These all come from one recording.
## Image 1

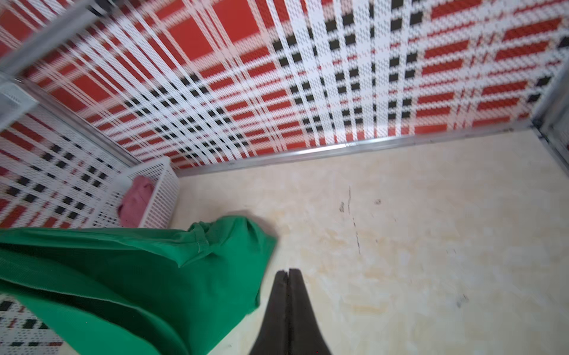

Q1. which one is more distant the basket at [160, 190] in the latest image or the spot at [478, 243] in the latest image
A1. basket at [160, 190] in the latest image

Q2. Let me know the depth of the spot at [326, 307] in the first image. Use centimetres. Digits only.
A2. 35.8

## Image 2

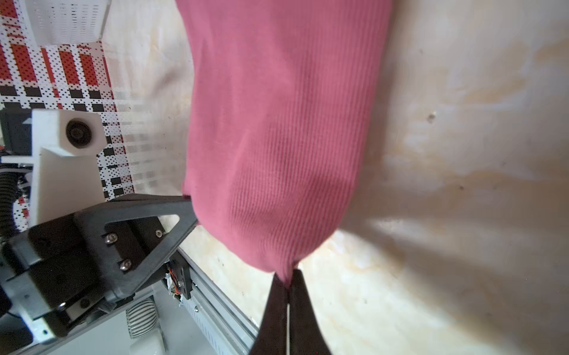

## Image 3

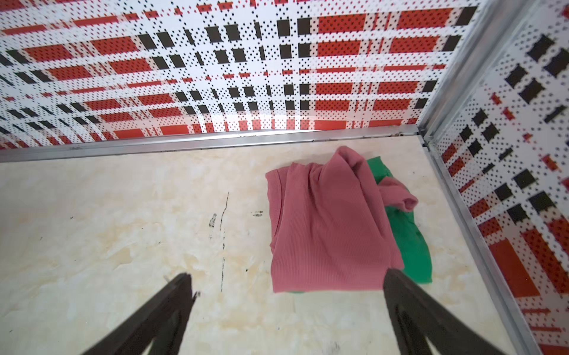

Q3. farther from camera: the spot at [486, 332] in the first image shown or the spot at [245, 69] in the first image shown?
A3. spot at [245, 69] in the first image shown

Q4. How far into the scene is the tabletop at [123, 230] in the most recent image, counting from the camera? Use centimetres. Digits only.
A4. 33.4

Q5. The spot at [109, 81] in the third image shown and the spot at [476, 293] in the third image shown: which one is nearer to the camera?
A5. spot at [476, 293] in the third image shown

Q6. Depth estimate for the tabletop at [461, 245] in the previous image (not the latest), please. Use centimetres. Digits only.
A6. 7.8

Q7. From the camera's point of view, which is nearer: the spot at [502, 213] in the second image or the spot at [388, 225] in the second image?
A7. spot at [502, 213] in the second image

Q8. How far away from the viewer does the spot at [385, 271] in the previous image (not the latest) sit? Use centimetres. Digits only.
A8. 10.2

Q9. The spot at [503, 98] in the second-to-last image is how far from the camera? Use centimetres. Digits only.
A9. 6.2

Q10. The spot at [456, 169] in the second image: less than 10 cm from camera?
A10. Yes

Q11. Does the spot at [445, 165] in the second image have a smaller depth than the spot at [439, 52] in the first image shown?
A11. Yes

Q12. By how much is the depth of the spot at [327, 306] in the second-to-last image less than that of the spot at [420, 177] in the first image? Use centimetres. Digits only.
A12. 29.2

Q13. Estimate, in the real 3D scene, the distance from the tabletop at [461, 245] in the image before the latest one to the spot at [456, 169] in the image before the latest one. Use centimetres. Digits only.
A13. 2.9

